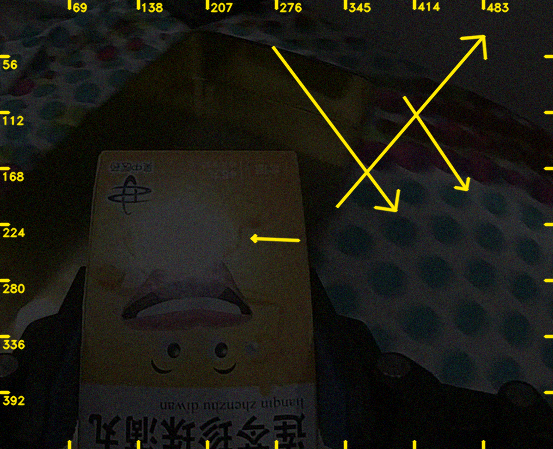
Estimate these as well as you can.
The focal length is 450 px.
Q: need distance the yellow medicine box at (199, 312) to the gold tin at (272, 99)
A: 28.0 cm
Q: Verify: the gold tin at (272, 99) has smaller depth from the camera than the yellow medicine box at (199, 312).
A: no
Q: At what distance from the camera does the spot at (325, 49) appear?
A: 41.5 cm
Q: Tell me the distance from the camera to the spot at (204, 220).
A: 10.2 cm
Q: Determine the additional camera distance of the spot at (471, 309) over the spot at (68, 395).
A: 18.0 cm
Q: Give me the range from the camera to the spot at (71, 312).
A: 9.0 cm
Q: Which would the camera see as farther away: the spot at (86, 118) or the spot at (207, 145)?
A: the spot at (207, 145)
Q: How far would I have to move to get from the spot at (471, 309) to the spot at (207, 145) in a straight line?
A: 21.0 cm
